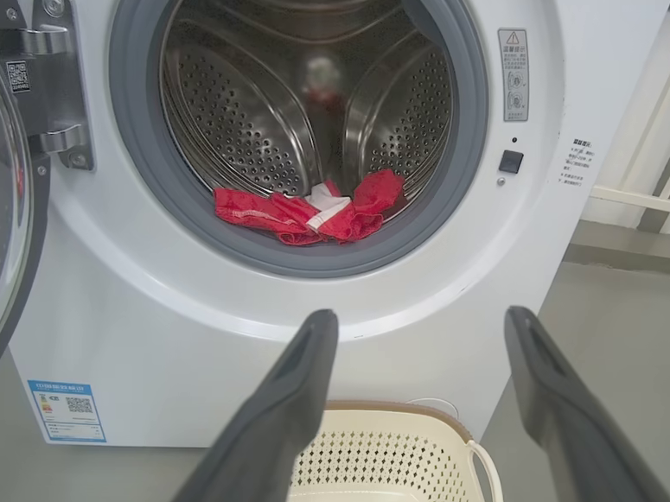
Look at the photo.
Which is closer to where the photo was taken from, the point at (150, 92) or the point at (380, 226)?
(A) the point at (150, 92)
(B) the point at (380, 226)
(A) the point at (150, 92)
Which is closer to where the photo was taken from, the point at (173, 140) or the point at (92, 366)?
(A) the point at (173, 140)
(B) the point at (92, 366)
(A) the point at (173, 140)
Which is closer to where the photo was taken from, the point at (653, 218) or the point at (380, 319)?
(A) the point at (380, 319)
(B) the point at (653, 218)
(A) the point at (380, 319)
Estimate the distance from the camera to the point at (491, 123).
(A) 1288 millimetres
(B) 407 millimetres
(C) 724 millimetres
(B) 407 millimetres
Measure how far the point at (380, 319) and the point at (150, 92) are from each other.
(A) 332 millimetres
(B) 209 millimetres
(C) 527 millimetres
(A) 332 millimetres
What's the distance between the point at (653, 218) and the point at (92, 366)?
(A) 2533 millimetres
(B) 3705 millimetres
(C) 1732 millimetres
(C) 1732 millimetres
